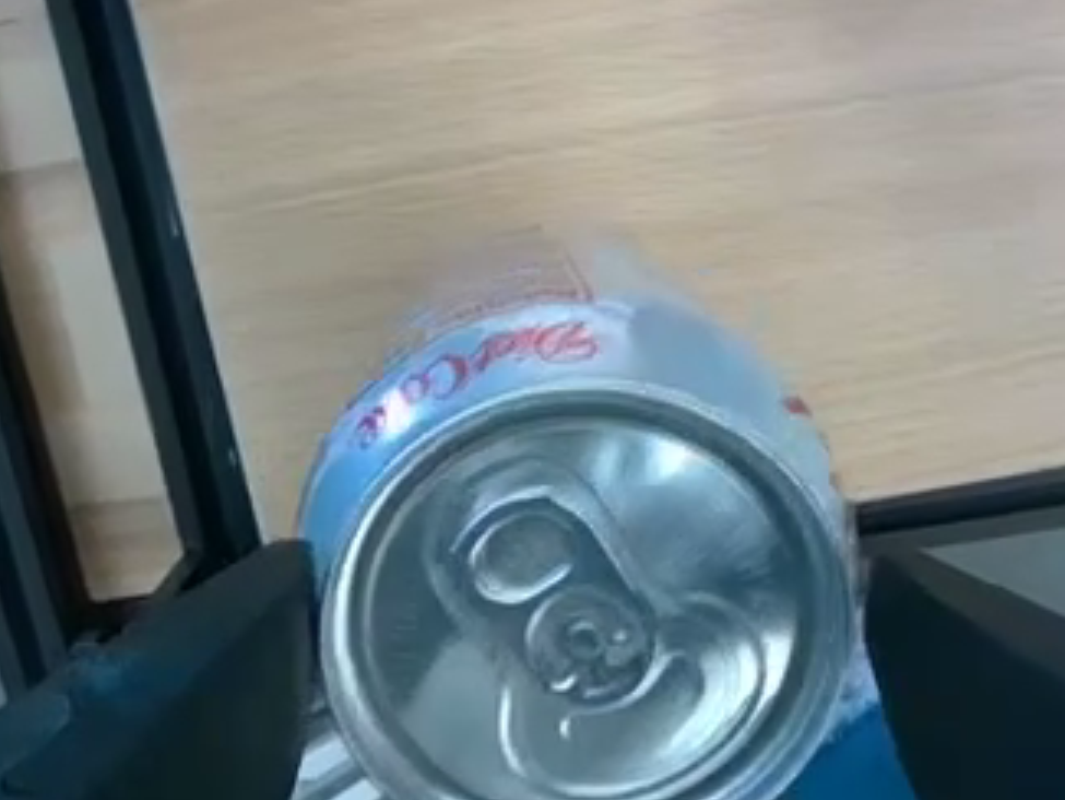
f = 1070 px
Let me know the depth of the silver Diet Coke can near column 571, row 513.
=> Around 0.103 m.
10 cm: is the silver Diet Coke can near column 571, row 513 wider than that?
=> No.
